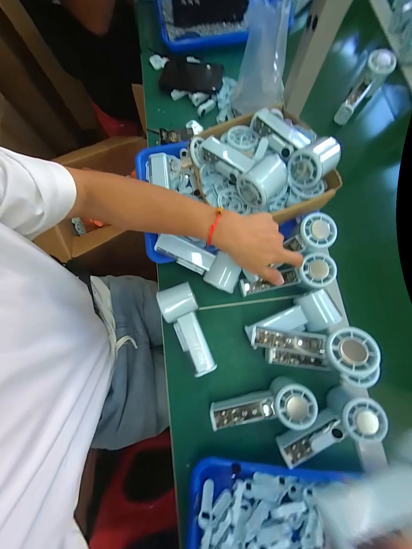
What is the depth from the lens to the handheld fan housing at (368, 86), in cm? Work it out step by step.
Opposite edges: (386, 48), (342, 125)
Real size across the line of sight ≈ 19.7 cm
Size in the image = √((386 - 342)² + (125 - 48)²) = 89 px
Focal length ≈ 200 px
Distance = focal length · real size / size in the image = 200 · 19.7 / 89 = 44.3 cm
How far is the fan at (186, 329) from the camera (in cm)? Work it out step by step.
Opposite edges: (171, 287), (202, 376)
Real size across the line of sight ≈ 16.2 cm
Size in the image = √((202 - 171)² + (376 - 287)²) = 94 px
Distance = focal length · real size / size in the image = 200 · 16.2 / 94 = 34.5 cm
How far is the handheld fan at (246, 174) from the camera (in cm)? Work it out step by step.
Opposite edges: (207, 137), (265, 206)
Real size across the line of sight ≈ 14.4 cm
Size in the image = √((265 - 207)² + (206 - 137)²) = 90 px
Distance = focal length · real size / size in the image = 200 · 14.4 / 90 = 32.0 cm
